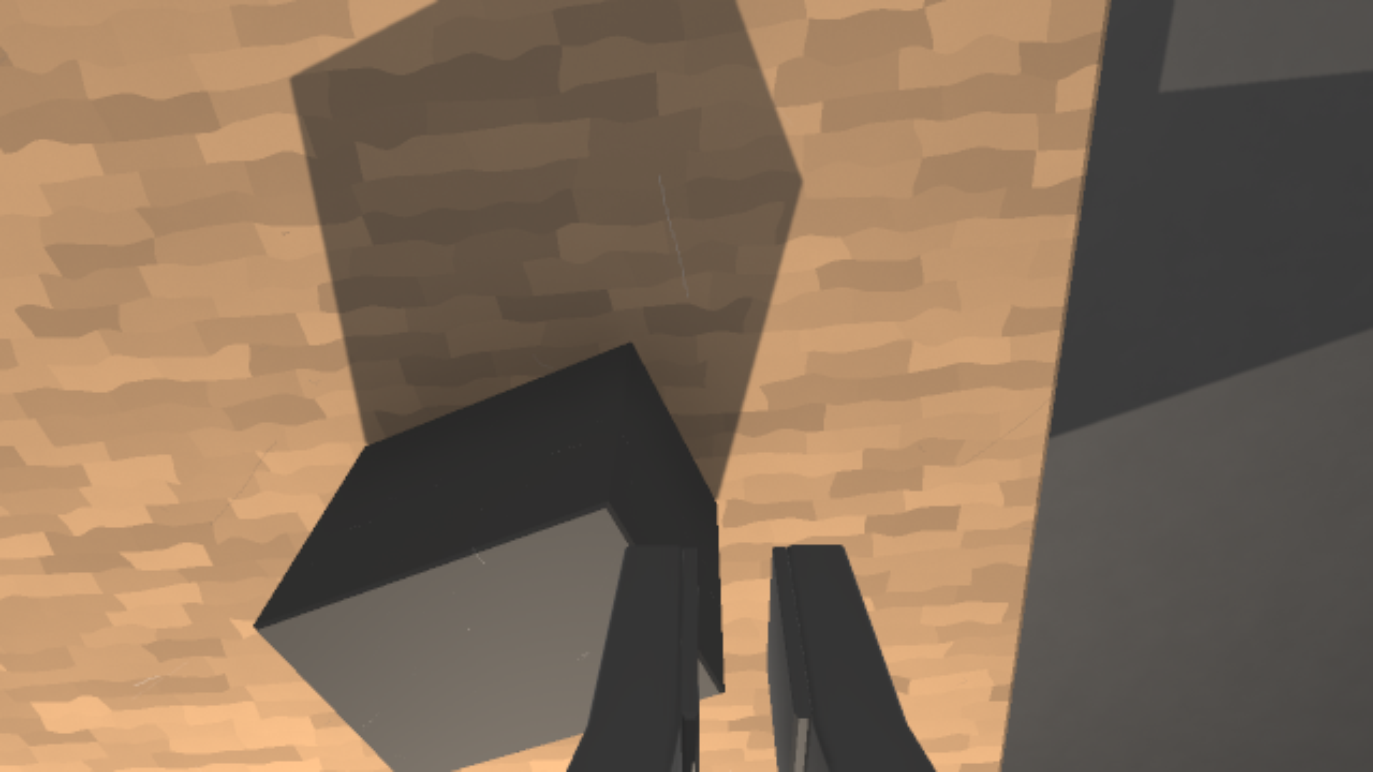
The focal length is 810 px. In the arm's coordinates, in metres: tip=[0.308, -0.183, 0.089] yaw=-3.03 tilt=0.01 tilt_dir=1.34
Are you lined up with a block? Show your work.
Block: at (494, 567)
Going straight down, the gripper lands at: (714, 273)
Error right in the picture ~ -0.048 m
Error up in the picture ~ -0.036 m
Picture right, in the arm's axes = (cos(yaw), sin(yaw)) = (cos(-3.03), sin(-3.03)) = (-0.994, -0.111)
Picture up, in the arm's axes = (-sin(yaw), cos(yaw)) = (0.111, -0.994)
Move = error right * picture right + error up * picture up = -0.048 * (-0.994, -0.111) + (-0.036) * (0.111, -0.994) = (0.044, 0.041) m
Goal = tip + move = (0.308, -0.183) + (0.044, 0.041) = (0.352, -0.142) m
Length of the move = sqrt(0.044**2 + 0.041**2) = 0.060 m
Lined up (within 0.02 m)? 0.060 >= 0.02, so no
